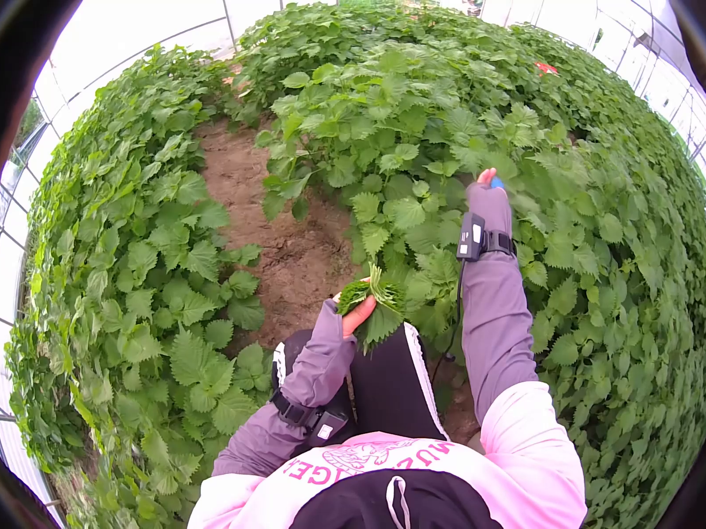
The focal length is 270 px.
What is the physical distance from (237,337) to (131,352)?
488 mm

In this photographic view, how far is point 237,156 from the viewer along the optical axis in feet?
3.66

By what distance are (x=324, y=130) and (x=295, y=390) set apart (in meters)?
0.53

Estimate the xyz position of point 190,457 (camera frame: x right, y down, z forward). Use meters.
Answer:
(-0.276, 0.338, 0.317)

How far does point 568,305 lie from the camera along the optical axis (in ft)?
1.32

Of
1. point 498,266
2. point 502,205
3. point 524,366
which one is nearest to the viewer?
point 524,366

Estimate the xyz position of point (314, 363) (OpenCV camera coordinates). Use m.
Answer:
(-0.047, 0.125, 0.324)

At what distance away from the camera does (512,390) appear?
0.23 meters

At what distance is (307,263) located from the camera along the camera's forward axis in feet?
3.12

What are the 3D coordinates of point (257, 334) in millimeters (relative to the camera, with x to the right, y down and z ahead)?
(-312, 231, 836)

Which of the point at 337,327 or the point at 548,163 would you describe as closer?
the point at 337,327

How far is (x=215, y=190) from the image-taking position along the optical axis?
1.02 m

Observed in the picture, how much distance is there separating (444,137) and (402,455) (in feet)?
2.09

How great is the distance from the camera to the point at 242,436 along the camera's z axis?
1.001 feet

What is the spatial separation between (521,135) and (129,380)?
3.258 ft

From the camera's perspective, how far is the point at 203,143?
1.11 m

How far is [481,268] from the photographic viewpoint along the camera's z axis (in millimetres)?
370

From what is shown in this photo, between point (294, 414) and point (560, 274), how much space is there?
0.66 m

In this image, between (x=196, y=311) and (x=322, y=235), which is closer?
(x=196, y=311)

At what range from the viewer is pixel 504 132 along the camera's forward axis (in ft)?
1.75

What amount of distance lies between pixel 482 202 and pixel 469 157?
6.33 inches

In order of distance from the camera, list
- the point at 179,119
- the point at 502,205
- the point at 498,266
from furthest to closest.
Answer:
the point at 179,119
the point at 502,205
the point at 498,266

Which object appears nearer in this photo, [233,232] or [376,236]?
[376,236]
